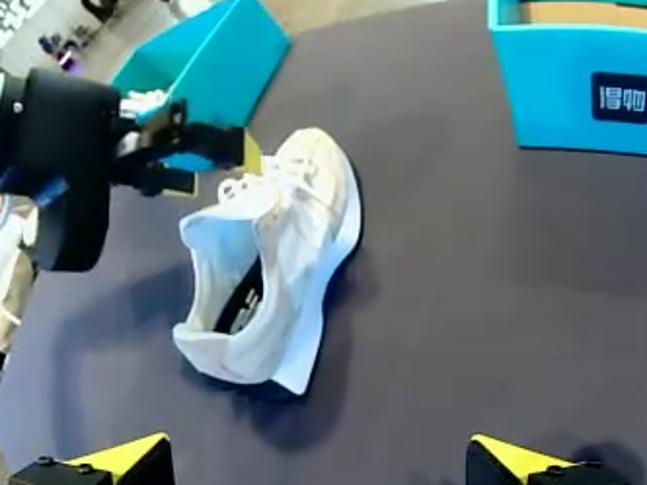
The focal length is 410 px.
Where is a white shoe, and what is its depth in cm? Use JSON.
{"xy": [269, 244], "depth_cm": 32.5}
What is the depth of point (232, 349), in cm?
30.9
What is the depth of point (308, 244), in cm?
36.0
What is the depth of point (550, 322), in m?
0.285
